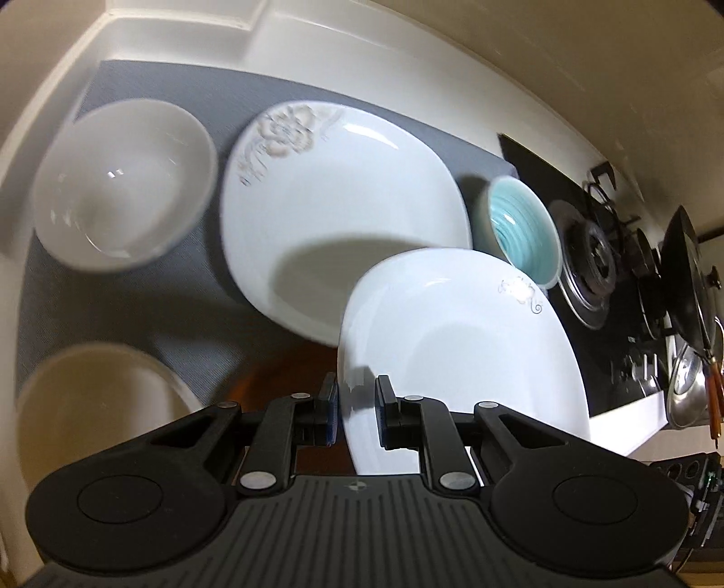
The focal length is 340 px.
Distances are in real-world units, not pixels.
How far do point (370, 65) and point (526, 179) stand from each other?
263mm

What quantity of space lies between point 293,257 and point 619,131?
674 millimetres

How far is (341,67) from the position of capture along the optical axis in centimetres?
31.6

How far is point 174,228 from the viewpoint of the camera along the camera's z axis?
16.5cm

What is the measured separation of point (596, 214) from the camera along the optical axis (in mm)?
523

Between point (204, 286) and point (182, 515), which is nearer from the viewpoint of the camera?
point (182, 515)

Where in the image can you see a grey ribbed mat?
(190, 109)

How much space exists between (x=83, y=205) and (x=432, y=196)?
0.280 metres

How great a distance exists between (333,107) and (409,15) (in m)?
0.232

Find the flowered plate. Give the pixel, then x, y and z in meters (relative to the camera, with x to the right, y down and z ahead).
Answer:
(335, 195), at (-0.018, -0.084, 0.260)

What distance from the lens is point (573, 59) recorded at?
335mm

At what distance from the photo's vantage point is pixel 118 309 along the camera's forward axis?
0.176 meters

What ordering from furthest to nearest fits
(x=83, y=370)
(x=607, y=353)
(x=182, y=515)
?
(x=607, y=353)
(x=83, y=370)
(x=182, y=515)

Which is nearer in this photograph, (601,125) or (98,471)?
(98,471)

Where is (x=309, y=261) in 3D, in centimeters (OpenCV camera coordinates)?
(-3.5, -2.8, 23.7)

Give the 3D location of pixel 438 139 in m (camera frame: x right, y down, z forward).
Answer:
(0.087, -0.179, 0.338)

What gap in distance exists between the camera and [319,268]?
23.9 centimetres

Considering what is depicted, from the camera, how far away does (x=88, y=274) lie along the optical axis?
0.556 ft

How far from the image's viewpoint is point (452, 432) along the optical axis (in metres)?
0.079
